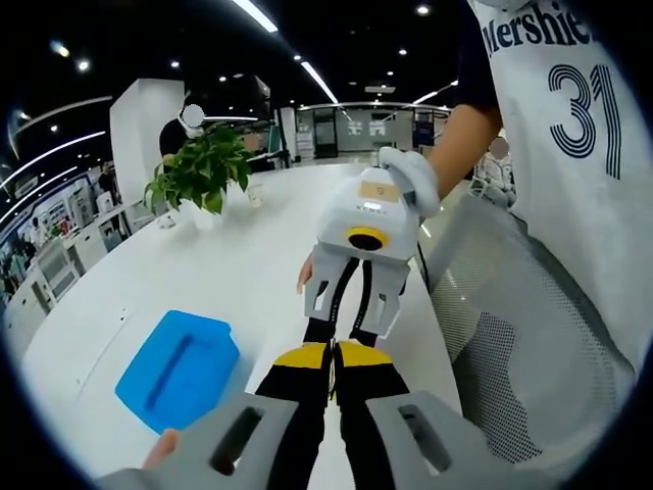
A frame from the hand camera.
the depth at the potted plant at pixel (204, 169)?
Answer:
Close to 48.4 cm.
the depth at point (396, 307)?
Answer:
Close to 16.7 cm.
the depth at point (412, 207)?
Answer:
Close to 14.2 cm.
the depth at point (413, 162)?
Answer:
Close to 13.6 cm.
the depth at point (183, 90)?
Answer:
Close to 211.3 cm.
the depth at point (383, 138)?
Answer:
Close to 512.5 cm.
